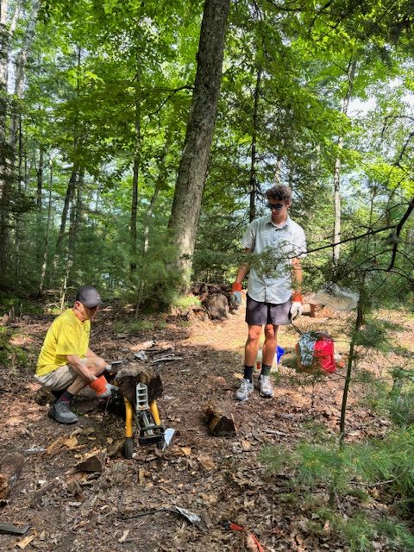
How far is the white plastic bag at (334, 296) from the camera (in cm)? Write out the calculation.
Opposite edges: (314, 293), (356, 306)
Physical span: about 29.3 cm
Span in pixels = sqrt((356 - 314)^2 + (306 - 293)^2) = 44 px
Focal length: about 350 px
Distance = focal length * physical span / span in pixels = 350 * 29.3 / 44 = 233.1 cm
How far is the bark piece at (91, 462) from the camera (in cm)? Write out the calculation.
Opposite edges: (75, 466), (105, 464)
Physical span: about 25.5 cm
Span in pixels = sqrt((105 - 75)^2 + (466 - 464)^2) = 30 px
Distance = focal length * physical span / span in pixels = 350 * 25.5 / 30 = 297.5 cm
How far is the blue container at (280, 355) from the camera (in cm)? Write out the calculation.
Opposite edges: (281, 346), (278, 364)
Physical span: about 24.8 cm
Span in pixels = sqrt((281 - 278)^2 + (364 - 346)^2) = 18 px
Distance = focal length * physical span / span in pixels = 350 * 24.8 / 18 = 482.2 cm
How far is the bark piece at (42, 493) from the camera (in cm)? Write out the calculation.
Opposite edges: (58, 477), (30, 506)
Physical span: about 33.1 cm
Span in pixels = sqrt((58 - 30)^2 + (506 - 477)^2) = 40 px
Distance = focal length * physical span / span in pixels = 350 * 33.1 / 40 = 289.6 cm
